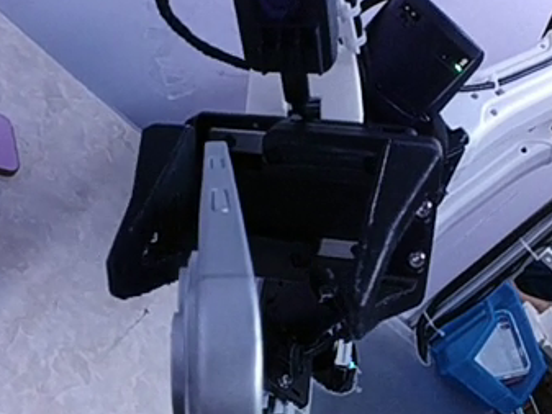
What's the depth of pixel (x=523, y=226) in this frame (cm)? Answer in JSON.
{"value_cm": 75.7}
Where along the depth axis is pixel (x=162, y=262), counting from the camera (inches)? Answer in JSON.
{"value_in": 7.8}
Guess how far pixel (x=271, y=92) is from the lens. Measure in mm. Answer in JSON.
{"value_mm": 244}
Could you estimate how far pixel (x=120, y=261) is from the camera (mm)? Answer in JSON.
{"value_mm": 189}
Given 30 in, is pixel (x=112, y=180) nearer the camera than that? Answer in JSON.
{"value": true}
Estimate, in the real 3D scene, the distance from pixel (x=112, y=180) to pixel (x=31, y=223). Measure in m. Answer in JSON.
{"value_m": 0.131}
